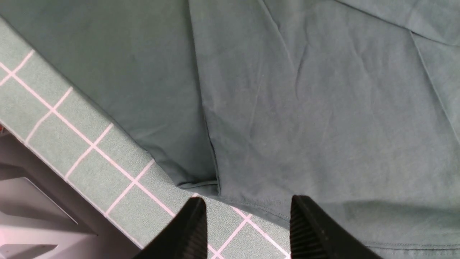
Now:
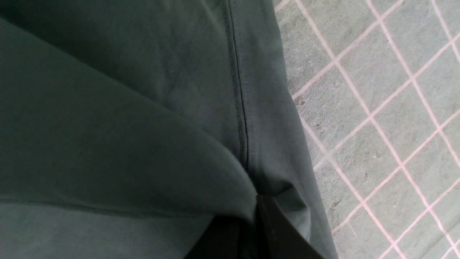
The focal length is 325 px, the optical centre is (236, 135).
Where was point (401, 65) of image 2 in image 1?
out of view
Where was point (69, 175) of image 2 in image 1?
out of view
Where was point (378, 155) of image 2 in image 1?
out of view
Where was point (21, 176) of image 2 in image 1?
out of view
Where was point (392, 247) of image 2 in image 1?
out of view
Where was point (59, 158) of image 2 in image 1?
out of view
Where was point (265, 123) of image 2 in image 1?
out of view
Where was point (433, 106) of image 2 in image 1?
out of view
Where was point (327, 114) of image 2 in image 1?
out of view
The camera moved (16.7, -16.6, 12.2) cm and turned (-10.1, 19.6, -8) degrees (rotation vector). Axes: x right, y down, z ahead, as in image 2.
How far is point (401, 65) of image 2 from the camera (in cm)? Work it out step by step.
Same point in image 1: out of view, so can't triangulate
Depth ≈ 22.0 cm
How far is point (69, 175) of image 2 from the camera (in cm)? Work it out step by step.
Same point in image 1: out of view, so can't triangulate
Depth ≈ 13.9 cm
